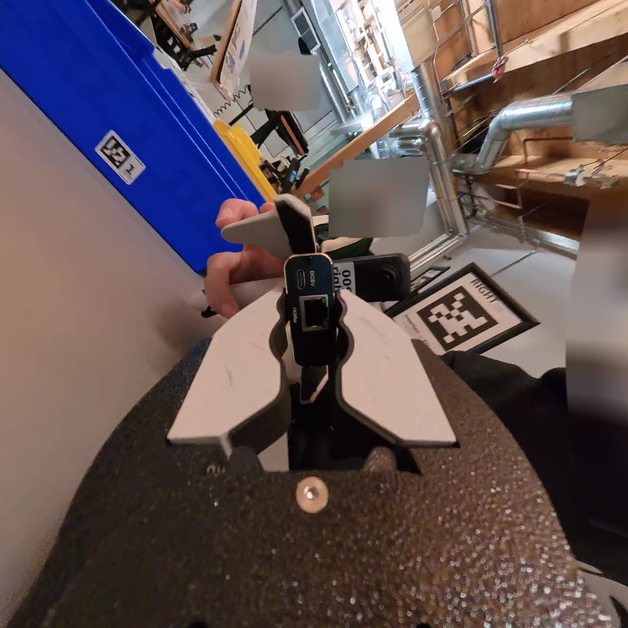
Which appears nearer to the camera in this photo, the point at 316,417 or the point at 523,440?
the point at 523,440

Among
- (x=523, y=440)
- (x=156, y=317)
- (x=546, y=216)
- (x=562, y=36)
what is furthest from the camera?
(x=546, y=216)

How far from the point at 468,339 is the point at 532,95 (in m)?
3.670

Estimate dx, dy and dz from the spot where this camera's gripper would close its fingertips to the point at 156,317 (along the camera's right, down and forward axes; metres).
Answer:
(-0.139, 0.014, 0.091)

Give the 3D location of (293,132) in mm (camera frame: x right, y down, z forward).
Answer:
(-191, -1723, 2503)

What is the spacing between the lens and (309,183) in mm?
3723

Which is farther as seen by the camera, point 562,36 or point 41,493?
point 562,36

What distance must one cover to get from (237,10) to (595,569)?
1.363 m

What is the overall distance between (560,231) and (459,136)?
1.833 metres

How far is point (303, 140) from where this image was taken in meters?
2.578

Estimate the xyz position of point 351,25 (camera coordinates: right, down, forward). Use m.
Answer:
(0.602, -4.593, 4.197)

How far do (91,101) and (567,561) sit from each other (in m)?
0.407

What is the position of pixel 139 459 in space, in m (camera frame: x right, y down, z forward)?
(-0.038, 0.032, 0.058)

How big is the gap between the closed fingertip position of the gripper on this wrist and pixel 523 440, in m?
0.314

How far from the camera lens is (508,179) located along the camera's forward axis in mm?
3047

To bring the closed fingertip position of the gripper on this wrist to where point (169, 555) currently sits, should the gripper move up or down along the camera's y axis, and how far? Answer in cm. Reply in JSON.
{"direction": "down", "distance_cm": 4.9}

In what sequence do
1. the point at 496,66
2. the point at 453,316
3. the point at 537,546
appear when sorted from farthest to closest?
the point at 496,66, the point at 453,316, the point at 537,546

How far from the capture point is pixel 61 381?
14.6 cm

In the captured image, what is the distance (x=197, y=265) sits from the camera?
0.328 m

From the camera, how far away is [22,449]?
0.388ft

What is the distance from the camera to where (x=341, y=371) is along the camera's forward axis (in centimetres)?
8.0

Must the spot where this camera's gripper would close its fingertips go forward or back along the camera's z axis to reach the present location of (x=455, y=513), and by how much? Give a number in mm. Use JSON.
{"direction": "back", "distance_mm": 96}

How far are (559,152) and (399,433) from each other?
4315 millimetres

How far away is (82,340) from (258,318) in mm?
142

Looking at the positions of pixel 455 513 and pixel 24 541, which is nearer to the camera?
pixel 455 513

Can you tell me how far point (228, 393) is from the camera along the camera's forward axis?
73mm

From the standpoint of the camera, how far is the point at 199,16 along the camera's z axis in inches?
184.95
